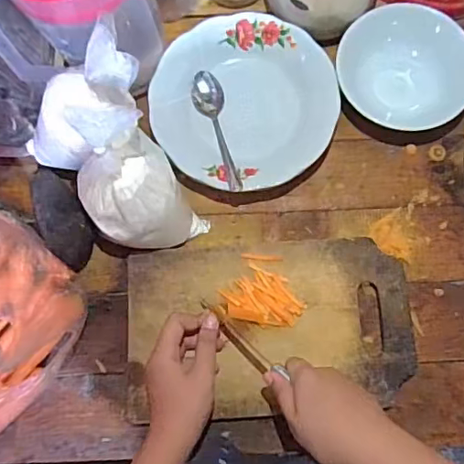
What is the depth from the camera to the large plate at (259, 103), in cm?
60.5
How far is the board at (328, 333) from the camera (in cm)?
57.2
